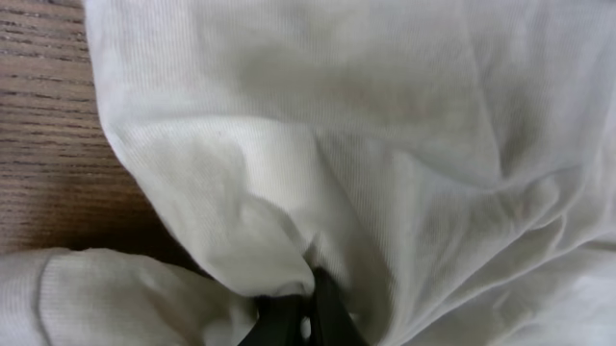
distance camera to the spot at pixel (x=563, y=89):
9.8 centimetres
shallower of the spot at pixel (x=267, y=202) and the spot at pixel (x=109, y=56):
The spot at pixel (x=109, y=56)
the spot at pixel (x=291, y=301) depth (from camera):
7.2 centimetres
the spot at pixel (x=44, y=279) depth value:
7.1 centimetres
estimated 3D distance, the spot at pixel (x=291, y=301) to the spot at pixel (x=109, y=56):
6.7 centimetres
